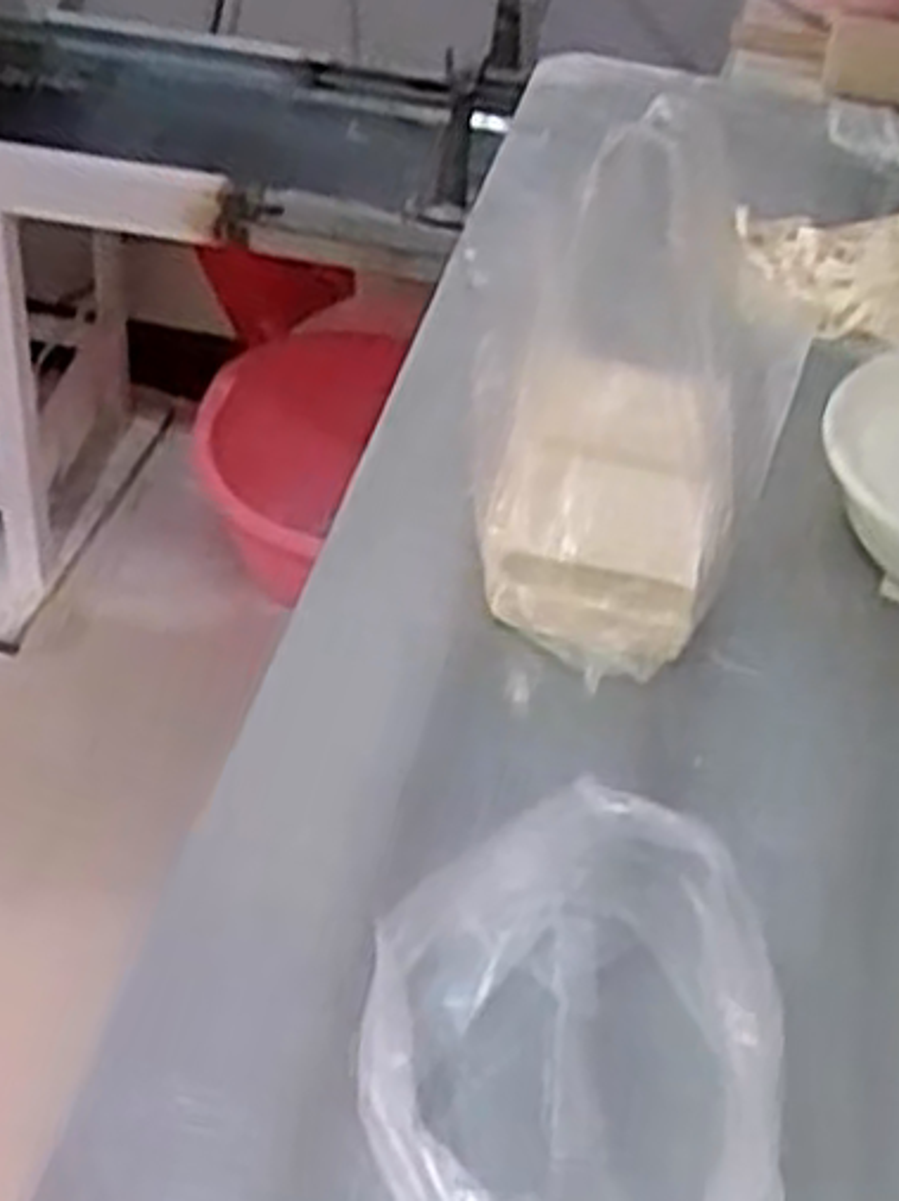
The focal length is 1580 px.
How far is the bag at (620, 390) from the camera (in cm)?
75.5
